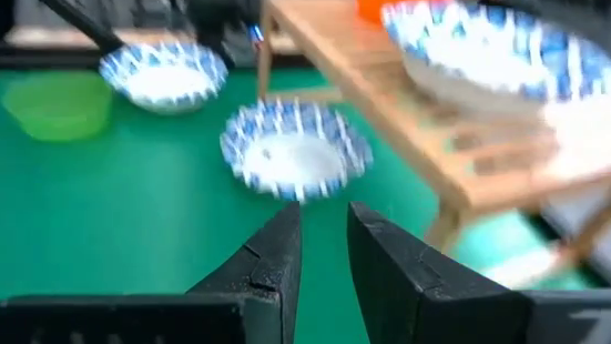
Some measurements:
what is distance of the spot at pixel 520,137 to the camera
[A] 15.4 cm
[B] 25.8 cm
B
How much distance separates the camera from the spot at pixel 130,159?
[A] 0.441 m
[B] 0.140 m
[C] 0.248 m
A
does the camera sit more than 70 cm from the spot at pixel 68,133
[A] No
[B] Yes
A
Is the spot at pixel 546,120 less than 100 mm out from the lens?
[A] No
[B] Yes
A
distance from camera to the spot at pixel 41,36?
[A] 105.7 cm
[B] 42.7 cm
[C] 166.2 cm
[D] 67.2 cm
D
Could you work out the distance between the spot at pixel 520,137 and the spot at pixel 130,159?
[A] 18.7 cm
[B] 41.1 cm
B
